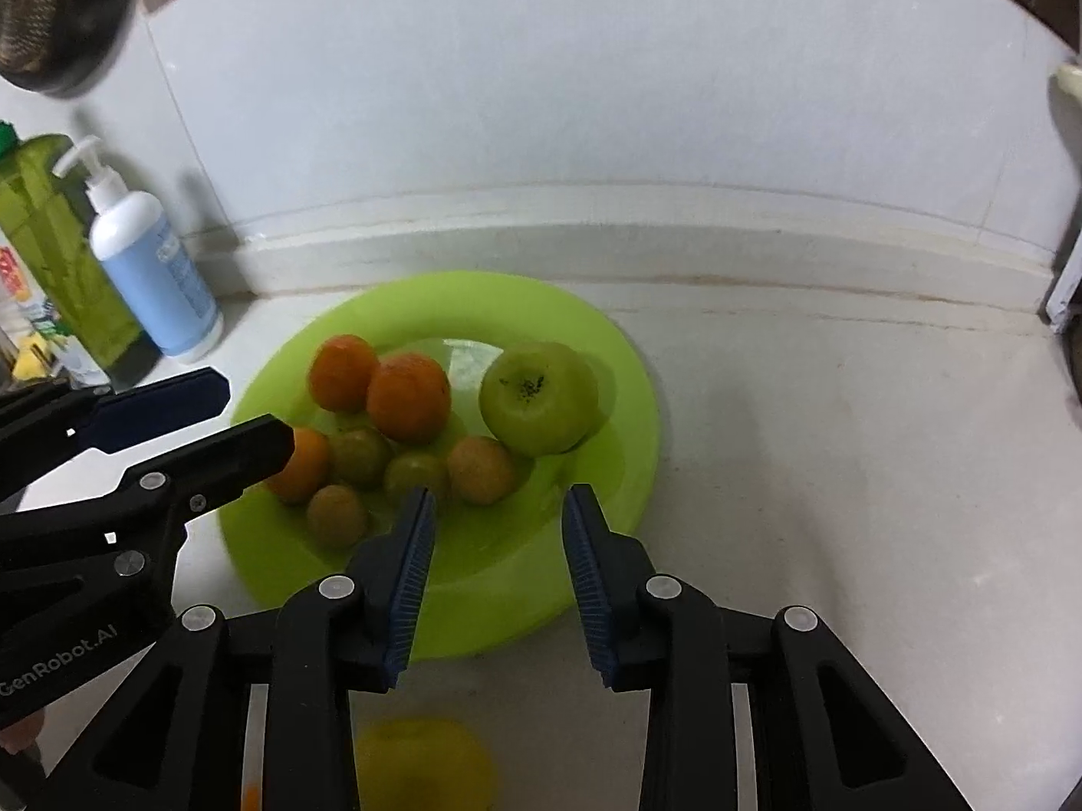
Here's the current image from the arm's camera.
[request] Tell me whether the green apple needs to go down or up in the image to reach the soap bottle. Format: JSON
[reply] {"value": "up"}
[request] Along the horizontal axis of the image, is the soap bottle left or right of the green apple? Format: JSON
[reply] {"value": "left"}
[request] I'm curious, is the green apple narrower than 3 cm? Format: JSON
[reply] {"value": false}
